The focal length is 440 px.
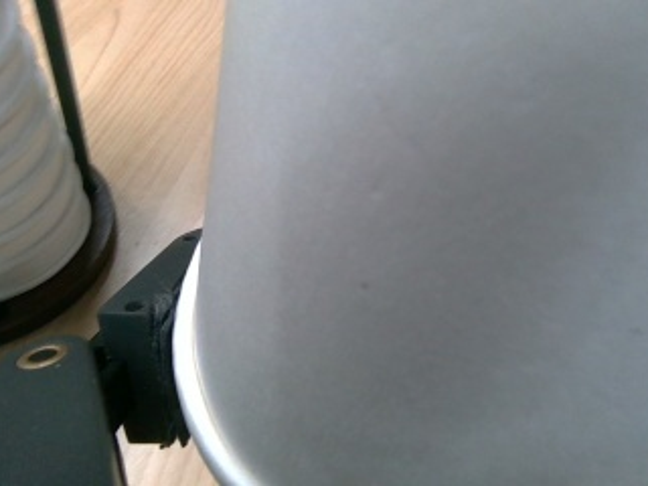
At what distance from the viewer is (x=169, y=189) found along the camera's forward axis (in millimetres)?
232

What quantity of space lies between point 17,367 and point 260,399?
0.125 ft

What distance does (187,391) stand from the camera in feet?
0.248

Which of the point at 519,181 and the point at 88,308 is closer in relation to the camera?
the point at 519,181

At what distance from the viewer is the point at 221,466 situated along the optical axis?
0.246ft

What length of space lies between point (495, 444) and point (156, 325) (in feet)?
0.190

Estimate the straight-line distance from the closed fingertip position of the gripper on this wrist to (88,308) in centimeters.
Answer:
14.1

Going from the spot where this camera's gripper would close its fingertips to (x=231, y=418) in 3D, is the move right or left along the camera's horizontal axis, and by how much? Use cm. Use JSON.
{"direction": "left", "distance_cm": 3.5}

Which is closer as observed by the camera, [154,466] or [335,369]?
[335,369]

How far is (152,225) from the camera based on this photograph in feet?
0.713

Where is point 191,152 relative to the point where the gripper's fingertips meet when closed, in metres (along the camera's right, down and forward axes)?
(-0.092, -0.051, 0.138)

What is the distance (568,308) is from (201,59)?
29.9cm

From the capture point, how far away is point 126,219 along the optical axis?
0.710ft

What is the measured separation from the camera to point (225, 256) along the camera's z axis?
6.4 centimetres

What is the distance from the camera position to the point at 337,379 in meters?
0.061

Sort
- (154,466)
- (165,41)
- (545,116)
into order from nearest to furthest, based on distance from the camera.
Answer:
1. (545,116)
2. (154,466)
3. (165,41)

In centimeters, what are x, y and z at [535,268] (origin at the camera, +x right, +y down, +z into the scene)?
(2.5, 0.3, 4.9)

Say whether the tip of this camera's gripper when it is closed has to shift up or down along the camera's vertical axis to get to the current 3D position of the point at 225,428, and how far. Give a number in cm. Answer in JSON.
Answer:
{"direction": "down", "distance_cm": 2.9}

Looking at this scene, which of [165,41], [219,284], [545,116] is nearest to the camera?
[545,116]

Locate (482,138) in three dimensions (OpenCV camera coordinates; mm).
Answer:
(17, -11, 44)

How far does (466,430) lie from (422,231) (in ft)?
0.101

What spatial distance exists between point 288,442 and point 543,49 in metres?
0.063

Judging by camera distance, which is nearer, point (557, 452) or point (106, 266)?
point (557, 452)

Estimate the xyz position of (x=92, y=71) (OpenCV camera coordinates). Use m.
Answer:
(-0.136, -0.101, 0.271)

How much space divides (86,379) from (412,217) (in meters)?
0.055

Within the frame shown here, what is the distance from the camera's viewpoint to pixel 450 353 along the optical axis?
55 millimetres

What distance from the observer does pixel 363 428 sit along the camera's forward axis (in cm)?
6.4
